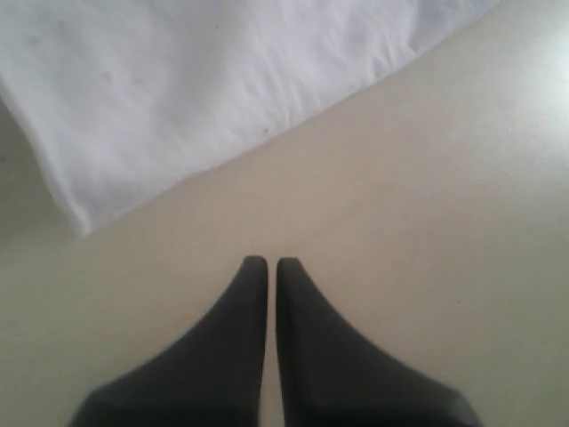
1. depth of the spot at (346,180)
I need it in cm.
Somewhere near 22.1 centimetres.
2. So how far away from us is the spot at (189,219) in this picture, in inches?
Around 7.3 inches.
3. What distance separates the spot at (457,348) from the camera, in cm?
It's roughly 22.5 centimetres from the lens.
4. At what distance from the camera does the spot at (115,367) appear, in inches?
Around 6.4 inches.
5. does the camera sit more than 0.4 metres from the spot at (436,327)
Nope
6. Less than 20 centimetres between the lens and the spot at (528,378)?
Nope
